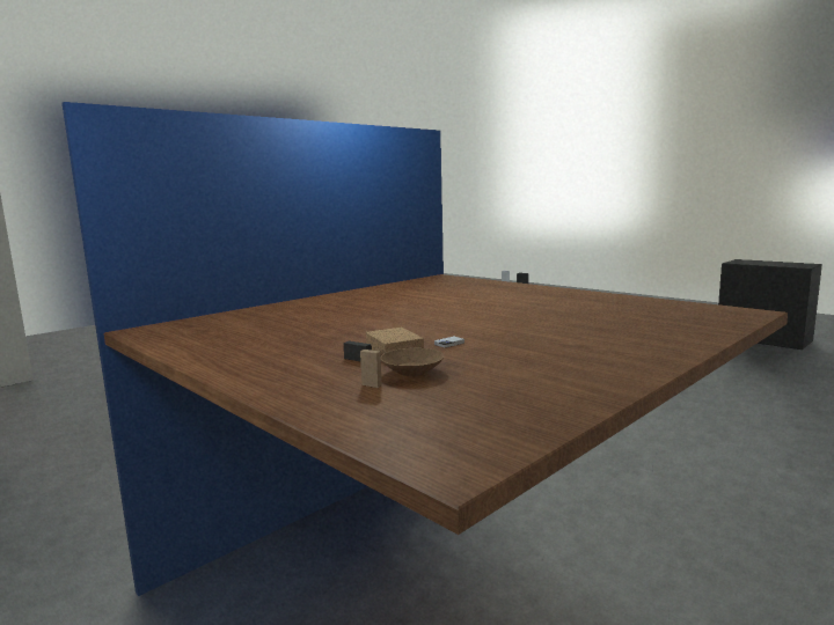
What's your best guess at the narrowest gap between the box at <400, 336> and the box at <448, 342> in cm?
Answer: 4.8 centimetres.
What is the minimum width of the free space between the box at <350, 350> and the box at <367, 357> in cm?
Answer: 11.3 centimetres.
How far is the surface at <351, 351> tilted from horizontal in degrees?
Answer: 89 deg.
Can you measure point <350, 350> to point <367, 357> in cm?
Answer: 15.8 centimetres.
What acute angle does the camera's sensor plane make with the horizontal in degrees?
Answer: 78 deg.
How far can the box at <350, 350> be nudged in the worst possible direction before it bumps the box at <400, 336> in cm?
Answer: 2.0 centimetres.
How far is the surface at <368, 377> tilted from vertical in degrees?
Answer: 0 deg.
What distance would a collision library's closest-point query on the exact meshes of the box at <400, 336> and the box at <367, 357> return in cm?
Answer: 12.3 centimetres.
